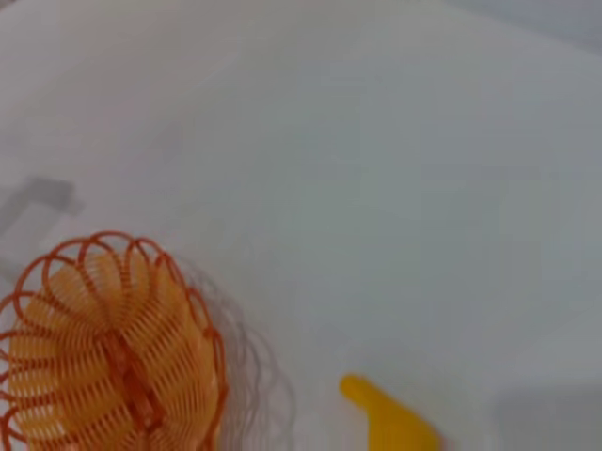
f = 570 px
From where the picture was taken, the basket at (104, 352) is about 35.9 cm away.
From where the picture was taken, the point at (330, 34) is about 51.8 cm away.
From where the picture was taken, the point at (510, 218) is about 35.2 cm away.
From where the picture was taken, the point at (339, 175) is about 41.0 cm away.
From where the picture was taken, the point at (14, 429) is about 30.6 cm away.
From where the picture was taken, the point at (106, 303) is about 37.8 cm away.
